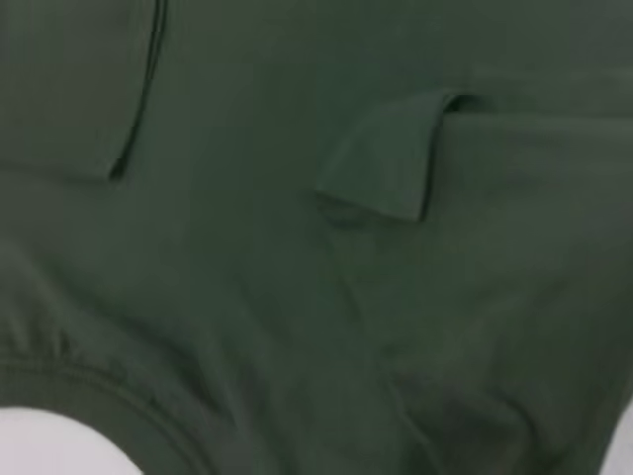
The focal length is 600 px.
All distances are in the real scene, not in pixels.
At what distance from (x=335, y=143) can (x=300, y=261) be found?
0.06 meters

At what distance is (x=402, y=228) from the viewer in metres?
0.28

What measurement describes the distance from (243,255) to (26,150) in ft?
0.51

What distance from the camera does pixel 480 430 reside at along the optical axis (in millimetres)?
249

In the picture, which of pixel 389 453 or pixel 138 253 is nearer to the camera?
pixel 389 453

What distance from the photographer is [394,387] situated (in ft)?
0.86

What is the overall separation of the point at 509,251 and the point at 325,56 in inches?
5.63

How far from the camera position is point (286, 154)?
12.20 inches

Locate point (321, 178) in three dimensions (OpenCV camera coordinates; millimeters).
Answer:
(0, -30, 297)

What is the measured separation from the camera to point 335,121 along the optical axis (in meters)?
0.31

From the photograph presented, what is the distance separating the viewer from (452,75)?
301 mm

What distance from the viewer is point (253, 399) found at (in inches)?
10.89

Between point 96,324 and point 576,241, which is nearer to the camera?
point 576,241

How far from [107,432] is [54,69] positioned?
0.22m

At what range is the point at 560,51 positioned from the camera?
0.963 feet

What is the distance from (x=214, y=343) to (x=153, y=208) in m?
0.08

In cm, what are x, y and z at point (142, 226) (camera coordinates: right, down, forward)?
(-9.5, -0.7, 31.8)

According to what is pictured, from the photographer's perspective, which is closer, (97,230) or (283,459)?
(283,459)

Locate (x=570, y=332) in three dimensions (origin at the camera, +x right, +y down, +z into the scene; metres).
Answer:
(0.104, 0.039, 0.253)

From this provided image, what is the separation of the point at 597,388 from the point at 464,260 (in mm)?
74

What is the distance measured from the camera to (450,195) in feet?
0.91
